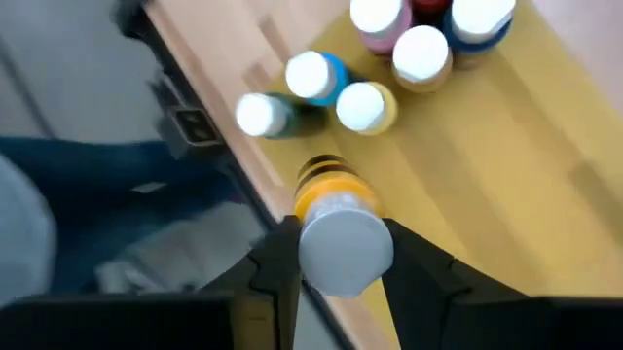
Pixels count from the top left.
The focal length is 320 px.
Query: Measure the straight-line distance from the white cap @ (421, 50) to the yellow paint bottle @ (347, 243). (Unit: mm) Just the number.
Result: 118
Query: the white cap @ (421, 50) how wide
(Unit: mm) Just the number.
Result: 27
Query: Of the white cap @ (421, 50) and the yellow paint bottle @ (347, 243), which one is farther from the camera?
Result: white cap
